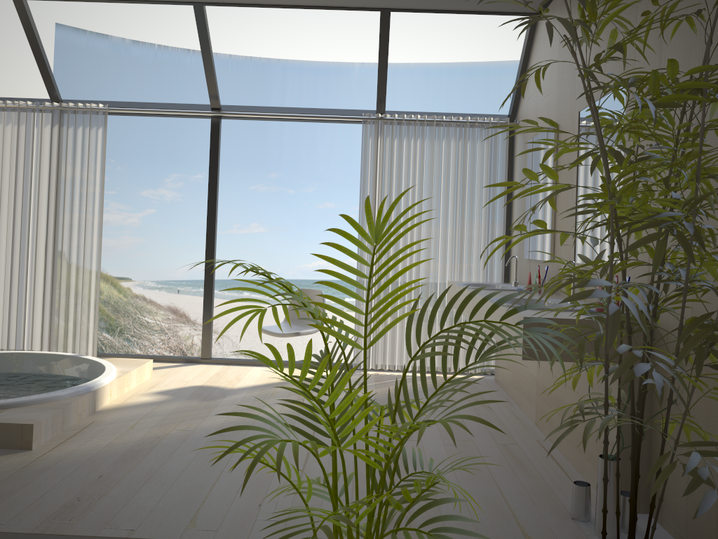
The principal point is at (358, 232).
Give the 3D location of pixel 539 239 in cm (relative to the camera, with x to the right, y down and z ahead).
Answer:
(122, 5, 418)

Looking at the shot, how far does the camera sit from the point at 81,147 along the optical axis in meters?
5.12

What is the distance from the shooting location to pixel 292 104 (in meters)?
15.5

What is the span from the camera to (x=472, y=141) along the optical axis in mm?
5043

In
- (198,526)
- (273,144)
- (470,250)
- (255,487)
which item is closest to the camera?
(198,526)

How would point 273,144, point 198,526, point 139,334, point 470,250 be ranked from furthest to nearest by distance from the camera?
point 273,144
point 139,334
point 470,250
point 198,526

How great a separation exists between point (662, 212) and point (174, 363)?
452 cm

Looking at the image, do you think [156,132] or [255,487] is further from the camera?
[156,132]

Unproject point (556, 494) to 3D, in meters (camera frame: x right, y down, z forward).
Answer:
(0.85, 1.13, 2.67)

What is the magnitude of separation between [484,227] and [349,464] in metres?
2.62

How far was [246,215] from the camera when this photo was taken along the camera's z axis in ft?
50.1

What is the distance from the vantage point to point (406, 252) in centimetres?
501

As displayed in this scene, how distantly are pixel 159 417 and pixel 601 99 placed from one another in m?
3.00

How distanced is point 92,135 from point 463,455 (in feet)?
12.6

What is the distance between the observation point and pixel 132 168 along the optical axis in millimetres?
14375

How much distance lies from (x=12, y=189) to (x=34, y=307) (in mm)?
988

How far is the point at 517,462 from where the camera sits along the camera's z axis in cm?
305

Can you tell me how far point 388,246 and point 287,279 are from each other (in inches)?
562

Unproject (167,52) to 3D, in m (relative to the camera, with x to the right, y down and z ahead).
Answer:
(-4.55, -4.25, 14.73)

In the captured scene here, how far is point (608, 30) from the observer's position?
314cm

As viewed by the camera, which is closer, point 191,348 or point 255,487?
point 255,487

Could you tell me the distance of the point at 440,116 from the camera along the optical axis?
5035 mm

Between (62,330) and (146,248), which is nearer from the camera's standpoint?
(62,330)
